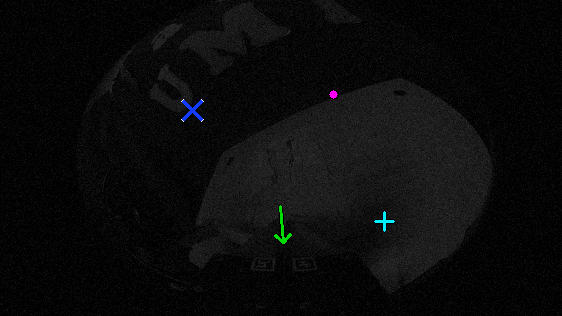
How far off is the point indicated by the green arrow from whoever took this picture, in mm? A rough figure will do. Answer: Its depth is about 99 mm.
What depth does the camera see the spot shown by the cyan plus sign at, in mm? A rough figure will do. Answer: 168 mm, roughly.
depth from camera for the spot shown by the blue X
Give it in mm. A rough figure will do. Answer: I'd estimate 557 mm.
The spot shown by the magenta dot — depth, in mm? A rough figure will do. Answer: Somewhere near 507 mm.
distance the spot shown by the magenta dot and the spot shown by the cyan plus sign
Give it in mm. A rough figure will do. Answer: Straight line: 552 mm.
